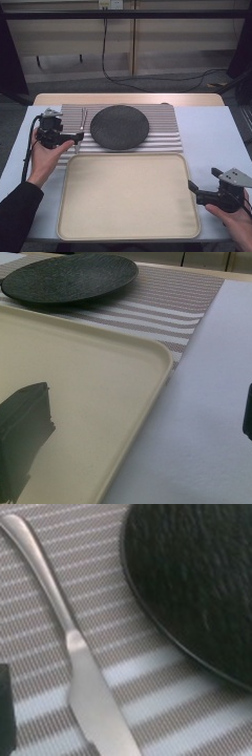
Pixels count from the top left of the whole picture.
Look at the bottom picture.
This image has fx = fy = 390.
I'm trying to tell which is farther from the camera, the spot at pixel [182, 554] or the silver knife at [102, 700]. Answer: The spot at pixel [182, 554].
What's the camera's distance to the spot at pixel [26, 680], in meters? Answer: 0.194 meters.
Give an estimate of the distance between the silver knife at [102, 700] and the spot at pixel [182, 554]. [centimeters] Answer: 10.6 centimeters.
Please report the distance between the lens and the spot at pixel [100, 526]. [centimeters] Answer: 26.9 centimeters.
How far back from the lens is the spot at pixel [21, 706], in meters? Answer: 0.185 meters.
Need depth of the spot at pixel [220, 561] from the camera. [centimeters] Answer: 24.5 centimeters.
